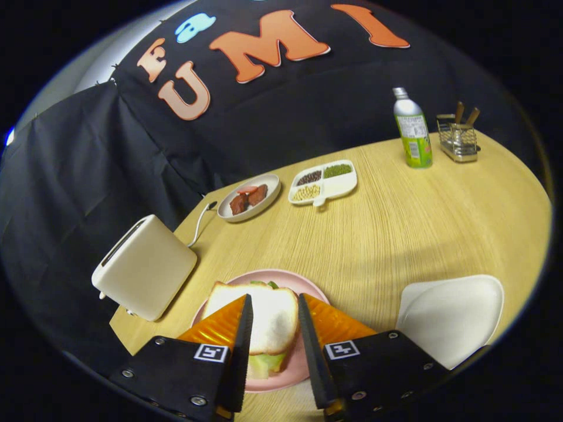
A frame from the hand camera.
Q: What's the range from the camera to the spot at [263, 176] (cm)?
A: 60.0
Q: What's the range from the camera to the spot at [391, 149] (cm)?
A: 43.4
Q: What's the range from the camera to the spot at [267, 112] (cm)?
A: 62.6
Q: What's the range from the camera to the spot at [123, 288] (cm)?
A: 22.7
Q: What's the range from the camera to the spot at [388, 215] (cm)?
A: 26.6
